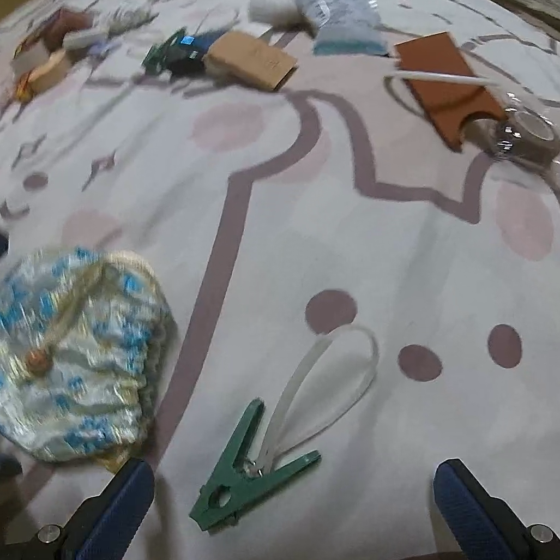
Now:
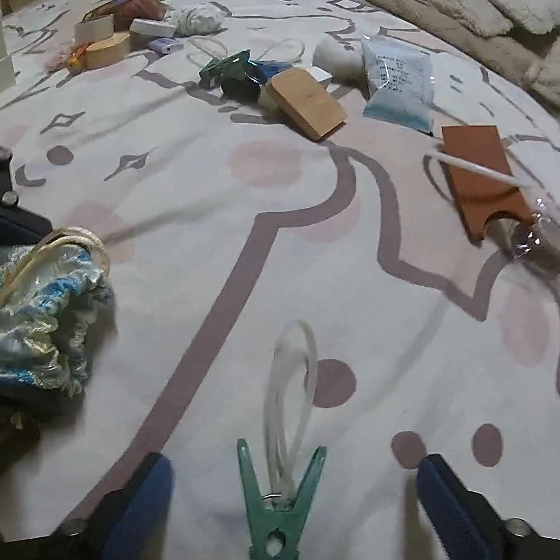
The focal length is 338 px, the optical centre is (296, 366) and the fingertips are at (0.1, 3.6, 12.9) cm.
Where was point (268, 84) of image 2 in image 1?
[208, 54]
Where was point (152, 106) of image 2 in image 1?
[108, 107]
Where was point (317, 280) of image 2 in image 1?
[300, 222]
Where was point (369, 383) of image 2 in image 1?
[369, 303]
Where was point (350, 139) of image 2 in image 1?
[305, 81]
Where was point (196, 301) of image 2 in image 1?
[191, 270]
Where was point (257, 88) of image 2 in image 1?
[200, 61]
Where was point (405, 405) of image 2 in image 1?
[410, 318]
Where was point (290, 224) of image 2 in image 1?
[262, 176]
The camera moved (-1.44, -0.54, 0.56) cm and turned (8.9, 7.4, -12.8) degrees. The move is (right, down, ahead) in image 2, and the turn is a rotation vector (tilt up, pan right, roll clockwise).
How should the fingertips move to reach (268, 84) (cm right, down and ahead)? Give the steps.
Match in image 1: (208, 54)
Lens distortion: too large to triangulate
Depth by eye ≈ 15.9 cm
Right of the camera ≈ -1.8 cm
Down from the camera ≈ -18.0 cm
From the fingertips = (right, down, depth) − fingertips = (-1.8, -18.0, 15.9) − (0.1, 3.6, 12.9) = (-1.9, -21.6, 3.0) cm
Between the fingers? no
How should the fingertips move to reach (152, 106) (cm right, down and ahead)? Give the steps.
Match in image 1: (108, 107)
Lens distortion: too large to triangulate
Depth by eye ≈ 16.5 cm
Right of the camera ≈ -9.9 cm
Down from the camera ≈ -18.0 cm
From the fingertips = (right, down, depth) − fingertips = (-9.9, -18.0, 16.5) − (0.1, 3.6, 12.9) = (-10.0, -21.6, 3.6) cm
Between the fingers? no
